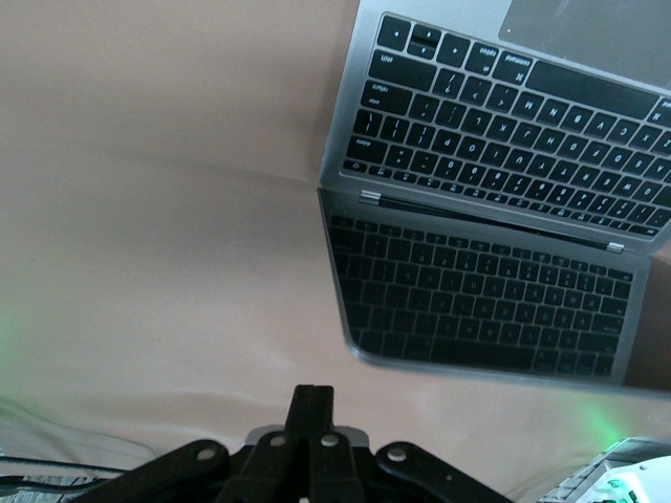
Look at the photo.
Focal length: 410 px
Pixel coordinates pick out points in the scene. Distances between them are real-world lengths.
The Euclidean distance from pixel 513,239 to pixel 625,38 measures fifteen centimetres.
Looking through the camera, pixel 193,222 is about thirty-two centimetres away.
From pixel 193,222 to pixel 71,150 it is nine centimetres.
